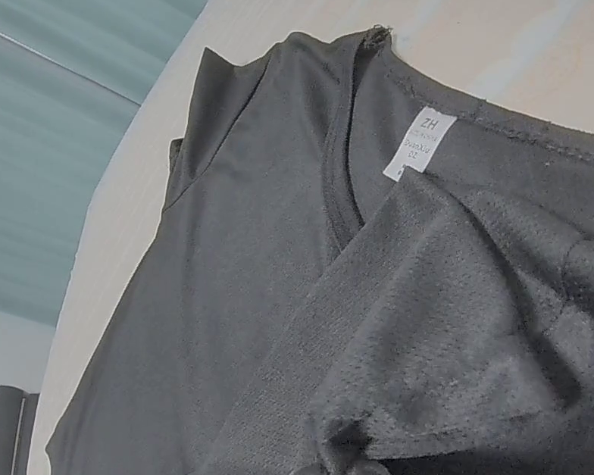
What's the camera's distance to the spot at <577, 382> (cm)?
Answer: 6.7
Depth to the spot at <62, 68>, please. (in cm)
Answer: 143.4
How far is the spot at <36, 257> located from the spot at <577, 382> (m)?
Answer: 2.512
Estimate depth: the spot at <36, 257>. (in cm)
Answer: 203.8
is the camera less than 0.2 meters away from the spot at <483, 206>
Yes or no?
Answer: yes
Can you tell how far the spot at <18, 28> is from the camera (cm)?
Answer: 127.6
